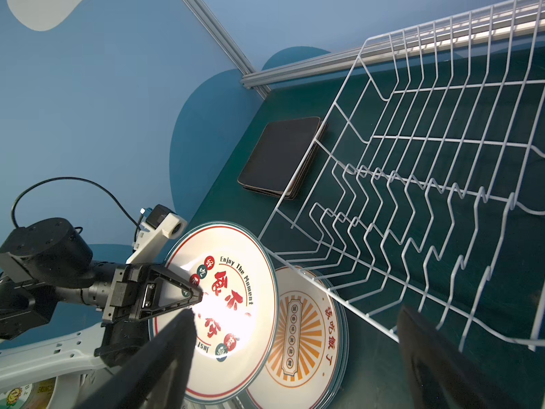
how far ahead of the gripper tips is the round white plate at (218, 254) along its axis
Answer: 18.2 cm.
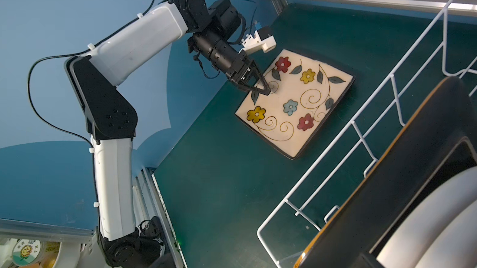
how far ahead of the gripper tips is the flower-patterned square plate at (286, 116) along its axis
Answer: 39.1 cm.
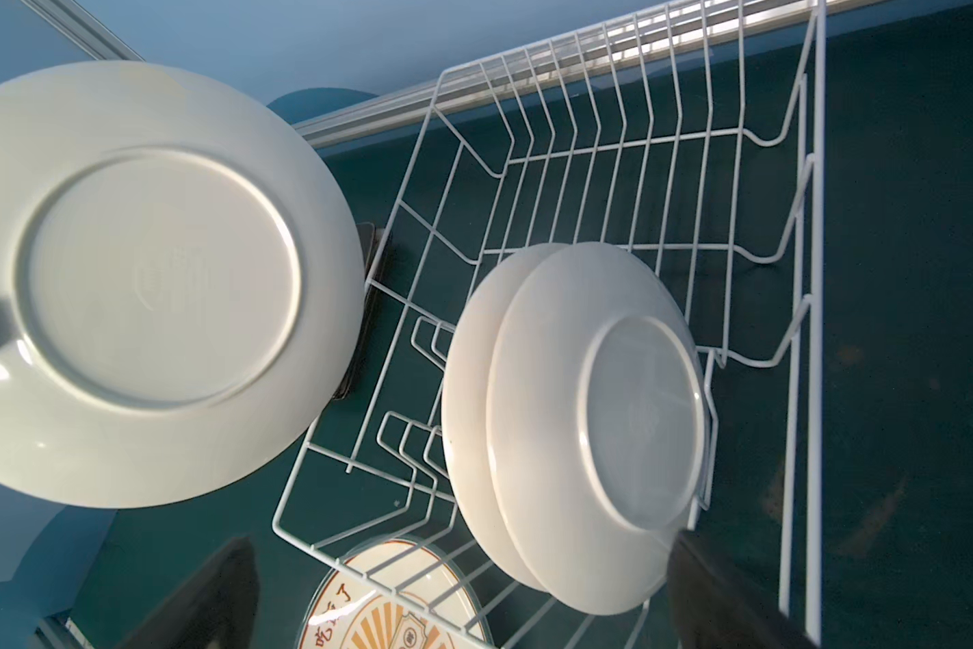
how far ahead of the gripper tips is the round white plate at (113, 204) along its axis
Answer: 12.9 cm.
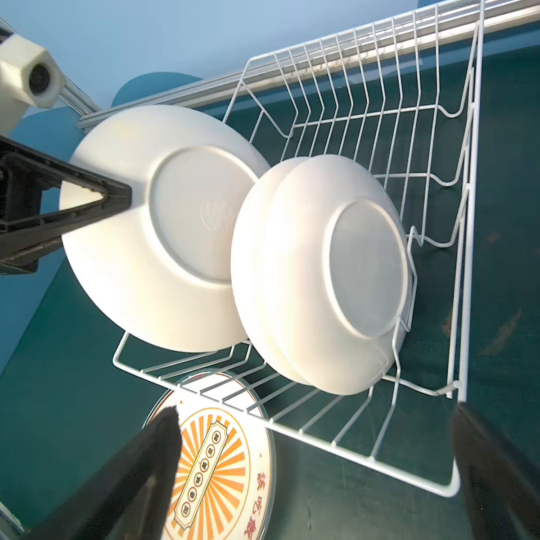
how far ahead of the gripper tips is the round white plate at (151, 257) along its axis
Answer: 11.4 cm.
